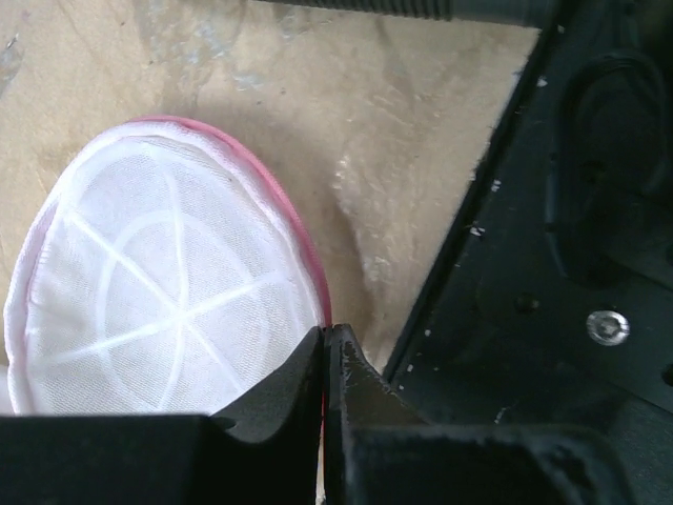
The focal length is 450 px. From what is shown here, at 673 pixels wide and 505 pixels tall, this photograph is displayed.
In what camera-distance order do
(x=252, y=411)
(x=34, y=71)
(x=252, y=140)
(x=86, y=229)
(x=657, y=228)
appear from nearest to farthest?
(x=252, y=411) < (x=657, y=228) < (x=252, y=140) < (x=86, y=229) < (x=34, y=71)

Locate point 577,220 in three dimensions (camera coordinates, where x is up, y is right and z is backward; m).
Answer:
(0.009, 0.067, -0.121)

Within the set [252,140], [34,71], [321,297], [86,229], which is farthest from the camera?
[34,71]

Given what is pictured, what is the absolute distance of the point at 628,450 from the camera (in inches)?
4.73

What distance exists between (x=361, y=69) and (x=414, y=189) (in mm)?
46

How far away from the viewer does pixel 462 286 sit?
0.465 feet

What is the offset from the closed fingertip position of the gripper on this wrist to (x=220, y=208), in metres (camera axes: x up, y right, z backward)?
(0.043, -0.042, -0.022)

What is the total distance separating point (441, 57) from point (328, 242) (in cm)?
7.2

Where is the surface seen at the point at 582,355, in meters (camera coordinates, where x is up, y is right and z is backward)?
(-0.029, 0.069, -0.124)

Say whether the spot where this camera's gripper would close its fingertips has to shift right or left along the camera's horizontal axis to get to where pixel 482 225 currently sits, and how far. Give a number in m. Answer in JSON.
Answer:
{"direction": "right", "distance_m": 0.046}

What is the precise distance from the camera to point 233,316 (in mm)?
177

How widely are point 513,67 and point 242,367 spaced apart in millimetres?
142

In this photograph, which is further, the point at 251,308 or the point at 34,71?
the point at 34,71

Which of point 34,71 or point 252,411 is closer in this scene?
point 252,411

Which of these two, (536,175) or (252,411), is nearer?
(252,411)

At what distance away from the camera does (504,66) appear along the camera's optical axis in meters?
0.134

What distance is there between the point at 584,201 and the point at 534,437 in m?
0.106

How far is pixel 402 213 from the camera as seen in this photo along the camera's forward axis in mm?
151

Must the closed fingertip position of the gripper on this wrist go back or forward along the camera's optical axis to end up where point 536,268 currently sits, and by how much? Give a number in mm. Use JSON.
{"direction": "back", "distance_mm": 20}

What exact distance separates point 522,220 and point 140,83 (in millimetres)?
168

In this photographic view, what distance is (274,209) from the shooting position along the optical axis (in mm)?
155

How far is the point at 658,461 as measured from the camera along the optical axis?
0.117 m

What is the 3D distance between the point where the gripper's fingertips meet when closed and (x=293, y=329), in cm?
2.1

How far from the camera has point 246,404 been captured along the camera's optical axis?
0.283 ft

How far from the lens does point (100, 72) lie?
0.210m

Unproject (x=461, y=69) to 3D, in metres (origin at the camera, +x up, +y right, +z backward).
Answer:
(0.057, 0.039, -0.140)

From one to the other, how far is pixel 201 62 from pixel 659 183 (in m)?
0.166
